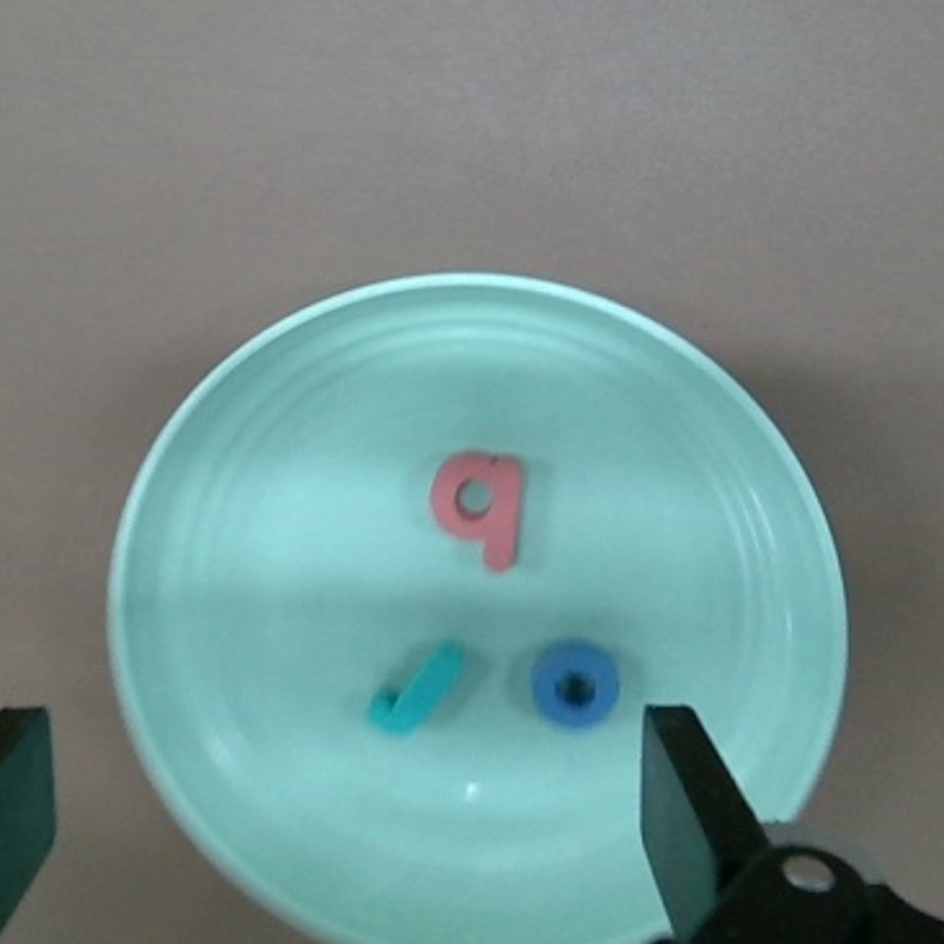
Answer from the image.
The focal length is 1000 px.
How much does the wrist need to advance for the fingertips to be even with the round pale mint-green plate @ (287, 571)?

Close to 0.126 m.

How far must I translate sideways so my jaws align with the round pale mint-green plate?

Roughly 0.026 m left for the round pale mint-green plate.

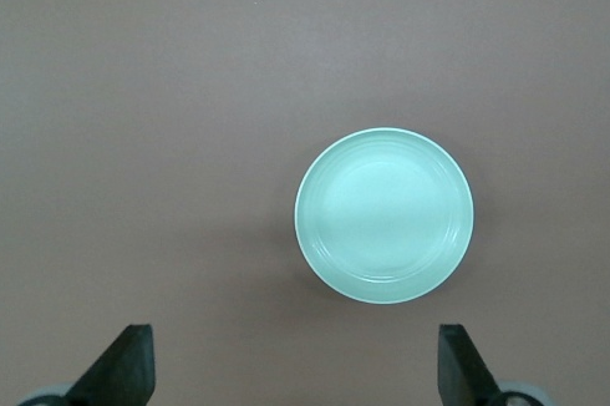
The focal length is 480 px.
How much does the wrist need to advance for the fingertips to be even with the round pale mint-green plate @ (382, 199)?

Close to 0.388 m.

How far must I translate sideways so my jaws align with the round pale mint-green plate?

Roughly 0.073 m right for the round pale mint-green plate.

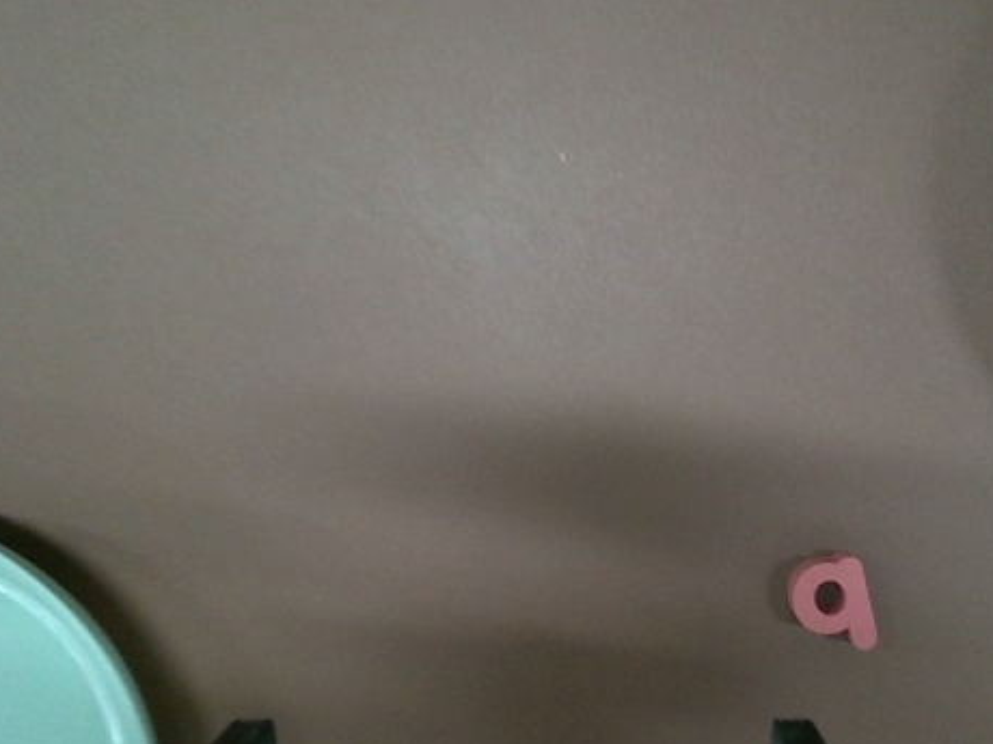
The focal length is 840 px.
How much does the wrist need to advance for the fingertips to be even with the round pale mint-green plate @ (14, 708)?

Close to 0.114 m.

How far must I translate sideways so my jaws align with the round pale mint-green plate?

Roughly 0.182 m left for the round pale mint-green plate.

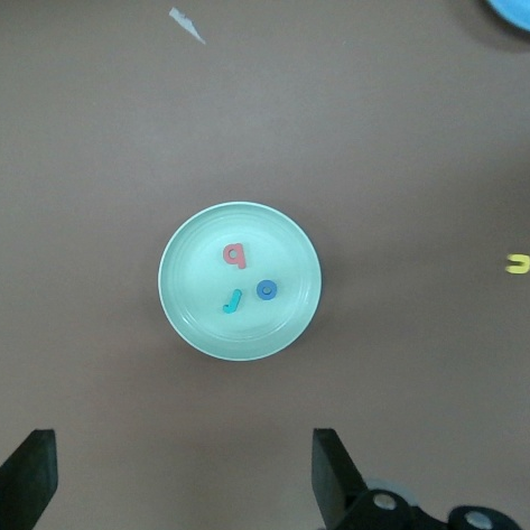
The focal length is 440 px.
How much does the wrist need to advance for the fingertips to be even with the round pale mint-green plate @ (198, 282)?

Close to 0.389 m.

